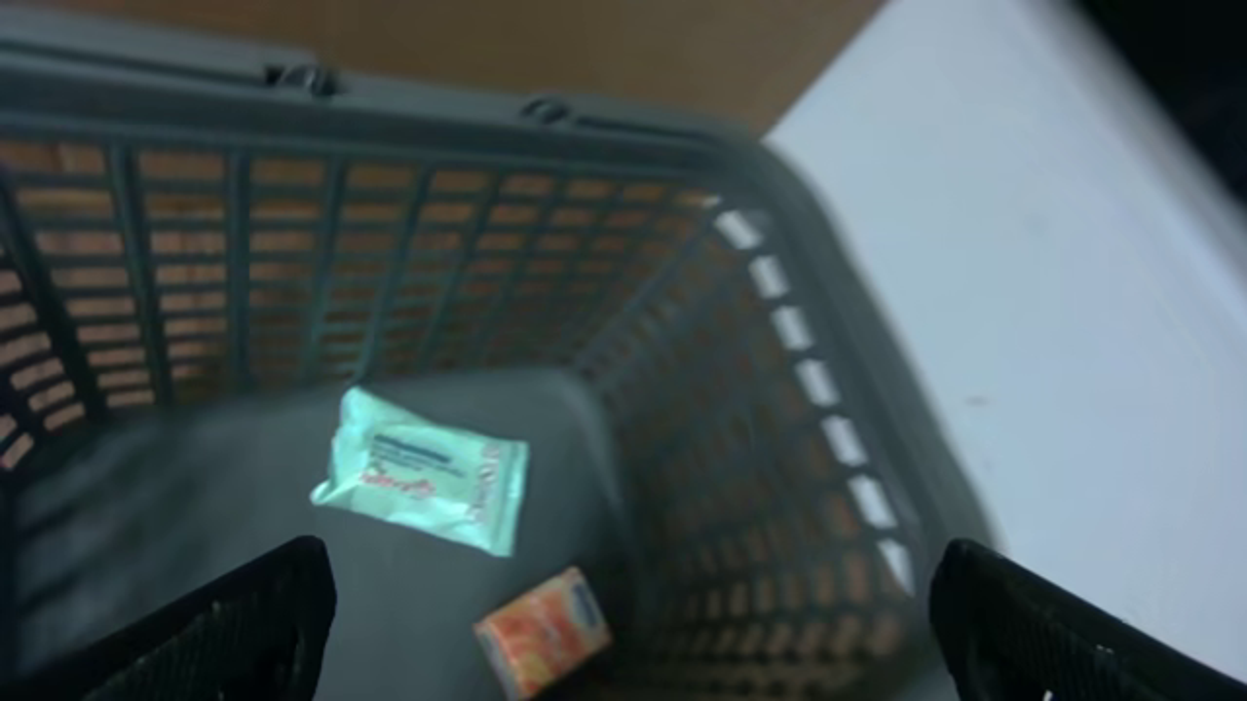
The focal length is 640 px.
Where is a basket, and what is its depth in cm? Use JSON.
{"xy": [297, 230], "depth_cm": 28.4}
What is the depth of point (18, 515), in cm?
31.9
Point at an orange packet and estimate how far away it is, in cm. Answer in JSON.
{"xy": [542, 633], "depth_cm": 39.6}
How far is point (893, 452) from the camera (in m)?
0.319
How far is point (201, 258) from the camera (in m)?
0.277
